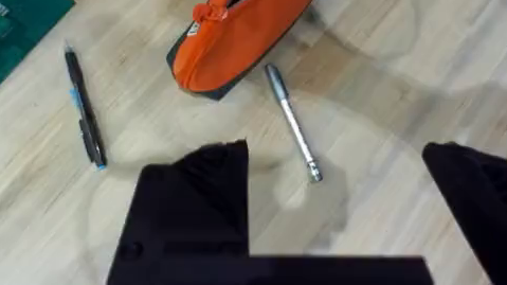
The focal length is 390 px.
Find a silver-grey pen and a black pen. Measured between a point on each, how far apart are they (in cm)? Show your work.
Silver-grey pen: at (274, 75), depth ≈ 43.4 cm
Black pen: at (80, 100), depth ≈ 40.4 cm
Difference in the image plane ≈ 20.7 cm
Depth difference = 43.4 − 40.4 = 3.0 cm
Straight-line distance = √(difference in the image plane² + depth difference²) = √(20.7² + 3.0²) = 20.9 cm
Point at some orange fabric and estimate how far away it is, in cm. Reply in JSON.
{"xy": [241, 29], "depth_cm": 36.1}
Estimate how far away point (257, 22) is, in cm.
37.0
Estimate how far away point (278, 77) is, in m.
0.43
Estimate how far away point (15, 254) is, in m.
0.38
